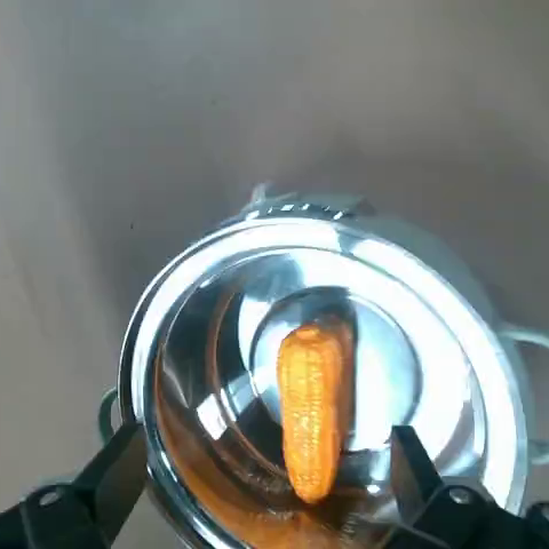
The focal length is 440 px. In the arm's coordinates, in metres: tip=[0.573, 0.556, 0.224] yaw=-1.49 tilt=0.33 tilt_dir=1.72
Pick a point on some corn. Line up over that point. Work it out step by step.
Corn: at (310, 407)
Where the gripper would land: (362, 321)
Error right in the image ~ -0.026 m
Error up in the image ~ -0.051 m
Image right, in the arm's axes = (cos(yaw), sin(yaw)) = (cos(-1.49), sin(-1.49)) = (0.081, -0.997)
Image up, in the arm's axes = (-sin(yaw), cos(yaw)) = (0.997, 0.081)
Move = error right * image right + error up * image up = -0.026 * (0.081, -0.997) + (-0.051) * (0.997, 0.081) = (-0.053, 0.022) m
Goal = tip + move = (0.573, 0.556) + (-0.053, 0.022) = (0.520, 0.578) m
Length of the move = sqrt((-0.053)**2 + 0.022**2) = 0.057 m
Lined up before moving (within 0.02 m)? 0.057 >= 0.02, so no
